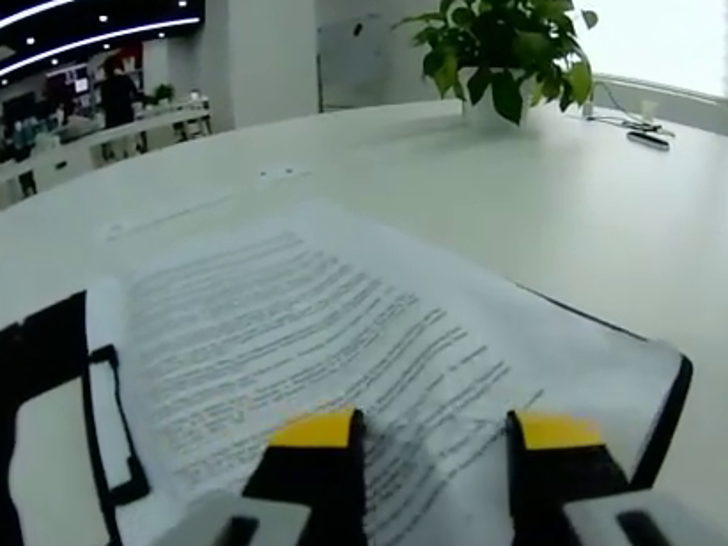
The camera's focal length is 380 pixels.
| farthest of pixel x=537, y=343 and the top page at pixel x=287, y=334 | the top page at pixel x=287, y=334 |
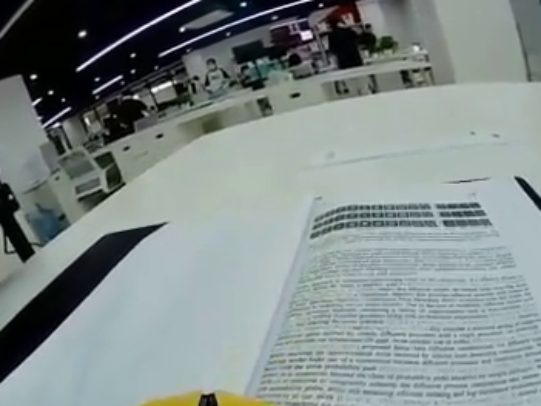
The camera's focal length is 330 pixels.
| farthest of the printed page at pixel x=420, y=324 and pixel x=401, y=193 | pixel x=401, y=193 |
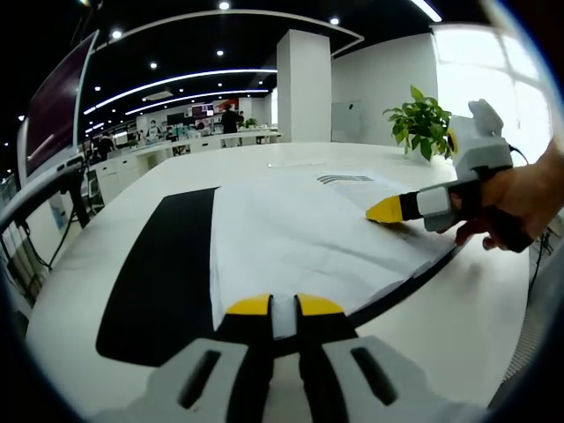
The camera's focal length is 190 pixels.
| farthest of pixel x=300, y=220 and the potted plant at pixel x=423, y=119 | the potted plant at pixel x=423, y=119 |
